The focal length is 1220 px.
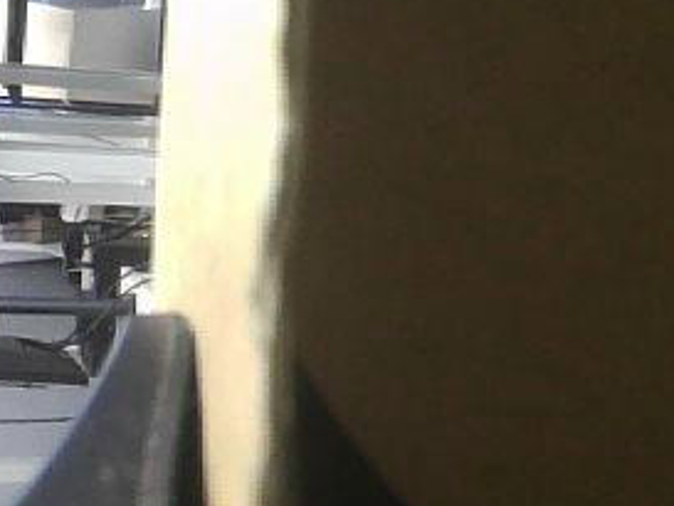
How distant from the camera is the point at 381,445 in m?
0.089

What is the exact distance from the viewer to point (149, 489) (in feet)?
0.282

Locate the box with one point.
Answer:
[606,43]

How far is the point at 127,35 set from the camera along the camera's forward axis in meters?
4.507

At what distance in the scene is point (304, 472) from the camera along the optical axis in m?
0.092
